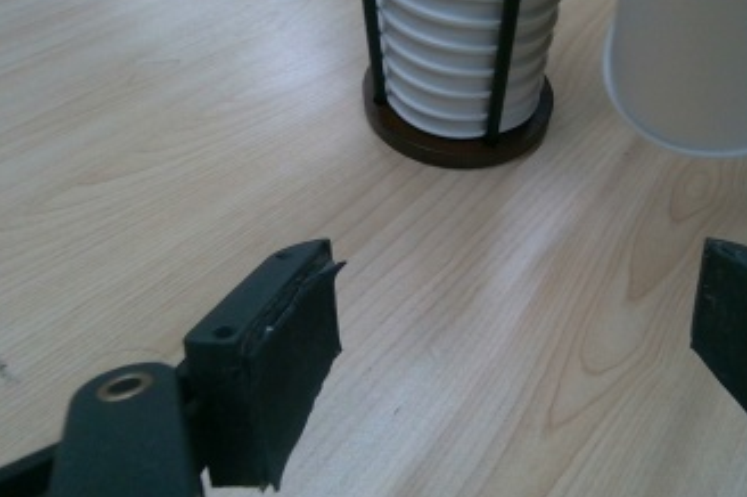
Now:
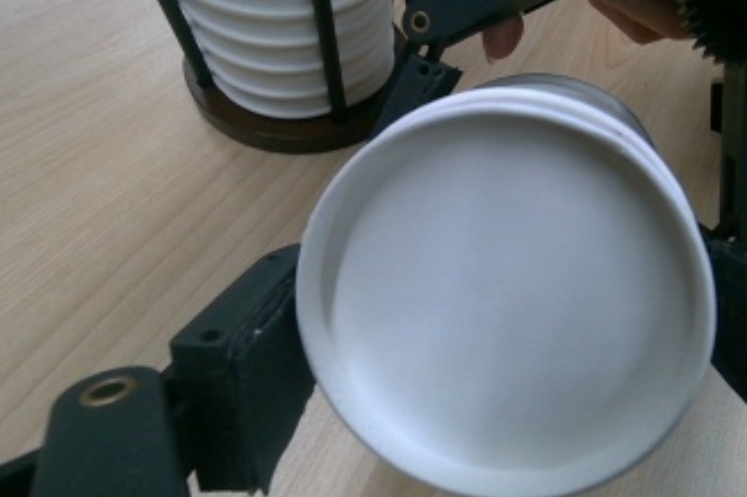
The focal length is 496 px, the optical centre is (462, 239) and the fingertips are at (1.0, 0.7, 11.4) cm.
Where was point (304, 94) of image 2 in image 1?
[464, 116]
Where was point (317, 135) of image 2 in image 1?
[469, 154]
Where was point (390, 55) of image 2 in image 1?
[538, 95]
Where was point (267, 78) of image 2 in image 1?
[436, 99]
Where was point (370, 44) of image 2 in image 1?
[528, 84]
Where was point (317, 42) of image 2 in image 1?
[491, 75]
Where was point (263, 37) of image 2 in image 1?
[442, 65]
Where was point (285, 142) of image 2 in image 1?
[441, 156]
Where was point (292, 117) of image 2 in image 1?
[450, 136]
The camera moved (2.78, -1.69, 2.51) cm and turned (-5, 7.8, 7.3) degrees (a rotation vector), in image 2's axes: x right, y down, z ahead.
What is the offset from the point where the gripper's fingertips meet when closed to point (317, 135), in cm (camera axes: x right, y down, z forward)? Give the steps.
In image 1: (469, 154)
Lens distortion: small
Without the rotation = (469, 154) rotated by (5, -7.8, -7.3) degrees = (387, 112)
Disparity in x = 387 - 317 = 70 px
Pixels from centre = 387 - 462 = -75 px
Depth = (focal length × move right - pixels from centre × move ahead) / disparity = (496 × 2.78 - (-75) × 2.51) / 70 = (1378.88 - (-188.25)) / 70 = 1567.13 / 70 = 22.4 cm
Right of the camera = (x - centre x) × depth / focal length = (317 - 462) × 22.4 / 496 = -6.5 cm
Down from the camera = (y - centre y) × depth / focal length = (135 - 239) × 22.4 / 496 = -4.7 cm
Offset = (right, down, depth) - fingertips = (-6.5, -4.7, 22.4) - (1.0, 0.7, 11.4) = (-7.5, -5.4, 11.0) cm
Between the fingers? no
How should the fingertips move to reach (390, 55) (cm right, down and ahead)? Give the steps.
In image 1: (538, 95)
Lens distortion: small
Without the rotation = (538, 95) rotated by (5, -7.8, -7.3) degrees = (449, 44)
Disparity in x = 449 - 390 = 59 px
Pixels from centre = 449 - 462 = -13 px
Depth = (focal length × move right - pixels from centre × move ahead) / disparity = (496 × 2.78 - (-13) × 2.51) / 59 = (1378.88 - (-32.63)) / 59 = 1411.51 / 59 = 23.9 cm
Right of the camera = (x - centre x) × depth / focal length = (390 - 462) × 23.9 / 496 = -3.5 cm
Down from the camera = (y - centre y) × depth / focal length = (55 - 239) × 23.9 / 496 = -8.9 cm
Offset = (right, down, depth) - fingertips = (-3.5, -8.9, 23.9) - (1.0, 0.7, 11.4) = (-4.5, -9.6, 12.5) cm
Between the fingers? no
